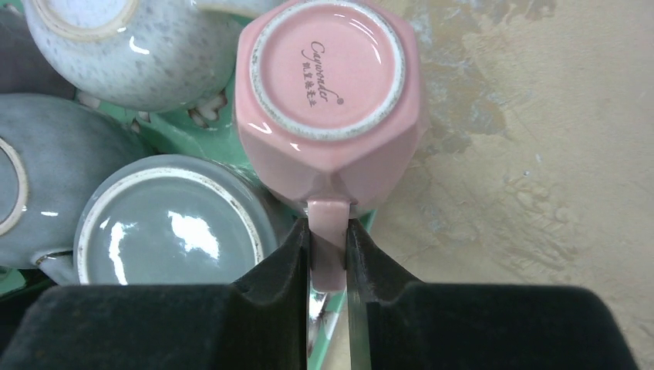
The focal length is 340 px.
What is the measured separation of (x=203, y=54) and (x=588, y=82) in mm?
245

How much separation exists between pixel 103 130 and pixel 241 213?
100 millimetres

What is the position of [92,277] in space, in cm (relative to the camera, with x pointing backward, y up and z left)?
(-15.8, -4.1, 11.5)

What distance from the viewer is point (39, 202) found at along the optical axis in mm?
157

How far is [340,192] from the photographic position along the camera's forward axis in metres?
0.122

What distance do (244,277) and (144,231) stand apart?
101 mm

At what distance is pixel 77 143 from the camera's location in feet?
0.546

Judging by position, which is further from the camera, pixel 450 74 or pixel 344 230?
pixel 450 74

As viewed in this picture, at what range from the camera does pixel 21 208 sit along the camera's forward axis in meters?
0.155

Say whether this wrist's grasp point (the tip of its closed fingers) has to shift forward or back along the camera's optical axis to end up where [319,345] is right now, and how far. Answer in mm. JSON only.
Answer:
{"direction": "forward", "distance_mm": 81}

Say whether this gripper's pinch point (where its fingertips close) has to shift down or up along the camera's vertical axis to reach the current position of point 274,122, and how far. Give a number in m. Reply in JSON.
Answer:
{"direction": "up", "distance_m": 0.036}

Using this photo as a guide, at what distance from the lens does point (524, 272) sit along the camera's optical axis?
0.764 ft

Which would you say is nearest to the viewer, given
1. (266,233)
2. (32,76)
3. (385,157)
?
(385,157)

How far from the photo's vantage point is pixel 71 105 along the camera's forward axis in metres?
0.179

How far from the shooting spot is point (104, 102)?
0.785 feet

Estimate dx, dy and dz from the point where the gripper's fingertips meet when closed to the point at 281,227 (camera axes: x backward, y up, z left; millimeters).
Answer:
(-13, -3, 24)

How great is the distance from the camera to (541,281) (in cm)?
23.2

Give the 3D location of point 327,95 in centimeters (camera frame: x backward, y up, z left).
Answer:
(-10.6, 3.0, 0.2)

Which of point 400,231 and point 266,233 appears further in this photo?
point 400,231

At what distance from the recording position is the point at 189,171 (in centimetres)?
15.2

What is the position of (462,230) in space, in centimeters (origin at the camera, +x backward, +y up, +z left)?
(-23.4, -2.8, -9.0)

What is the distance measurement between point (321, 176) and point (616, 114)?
23.0 cm

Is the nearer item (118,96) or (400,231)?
(118,96)

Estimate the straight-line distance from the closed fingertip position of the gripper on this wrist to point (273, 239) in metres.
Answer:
0.027

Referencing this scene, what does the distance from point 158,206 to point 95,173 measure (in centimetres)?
4.6

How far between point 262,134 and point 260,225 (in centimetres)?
5.9

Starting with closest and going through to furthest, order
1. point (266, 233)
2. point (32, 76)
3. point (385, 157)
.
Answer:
point (385, 157), point (266, 233), point (32, 76)
